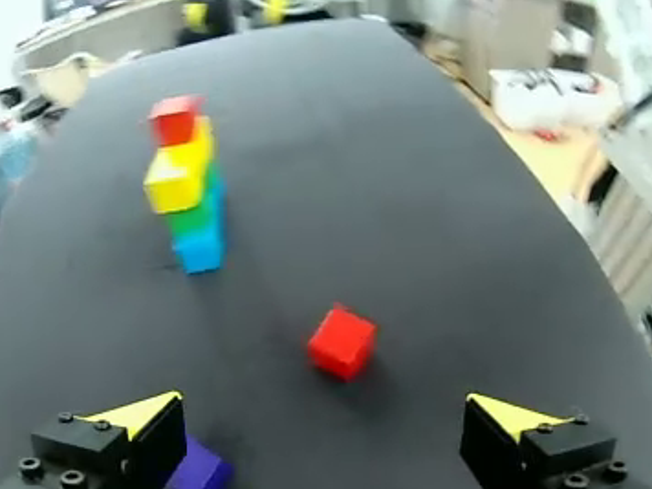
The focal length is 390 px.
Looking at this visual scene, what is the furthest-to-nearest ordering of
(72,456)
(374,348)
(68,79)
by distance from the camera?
(68,79) > (374,348) > (72,456)

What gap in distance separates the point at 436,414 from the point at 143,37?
10.148ft

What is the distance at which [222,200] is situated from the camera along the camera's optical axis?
1.238 feet

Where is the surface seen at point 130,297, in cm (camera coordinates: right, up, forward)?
(-16.9, -4.5, 30.3)

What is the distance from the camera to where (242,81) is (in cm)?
57.9

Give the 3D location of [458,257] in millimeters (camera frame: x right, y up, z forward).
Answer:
(111, -10, 309)

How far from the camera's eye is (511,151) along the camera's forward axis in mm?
409

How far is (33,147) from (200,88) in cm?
173.7

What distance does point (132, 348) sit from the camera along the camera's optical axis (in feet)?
0.882

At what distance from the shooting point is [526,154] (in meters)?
1.688

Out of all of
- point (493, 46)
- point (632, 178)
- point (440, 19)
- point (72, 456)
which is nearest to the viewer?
point (72, 456)

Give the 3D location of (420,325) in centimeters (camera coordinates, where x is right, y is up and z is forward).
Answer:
(6.8, -5.8, 26.9)

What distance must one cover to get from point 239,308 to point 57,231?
0.880ft

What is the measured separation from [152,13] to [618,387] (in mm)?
3114

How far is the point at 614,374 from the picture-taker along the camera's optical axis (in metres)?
0.220

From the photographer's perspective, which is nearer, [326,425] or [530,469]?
[530,469]

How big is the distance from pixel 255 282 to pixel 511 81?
6.637 feet

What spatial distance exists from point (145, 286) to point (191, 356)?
8.8cm

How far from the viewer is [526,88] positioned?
5.635ft

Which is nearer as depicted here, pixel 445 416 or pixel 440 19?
pixel 445 416

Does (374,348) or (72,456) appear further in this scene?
(374,348)

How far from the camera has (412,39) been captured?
2.321 m

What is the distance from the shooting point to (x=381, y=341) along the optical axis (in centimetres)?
26.3
